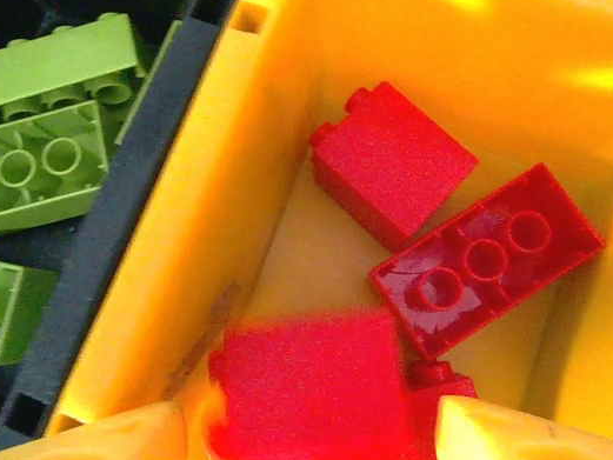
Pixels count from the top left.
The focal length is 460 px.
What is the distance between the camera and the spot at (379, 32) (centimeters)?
12.0 cm

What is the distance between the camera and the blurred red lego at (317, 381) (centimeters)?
11.0 cm

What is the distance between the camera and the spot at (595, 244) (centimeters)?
13.6 cm

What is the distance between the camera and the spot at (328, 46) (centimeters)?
13.0 cm

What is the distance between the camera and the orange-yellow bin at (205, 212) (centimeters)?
9.2 cm

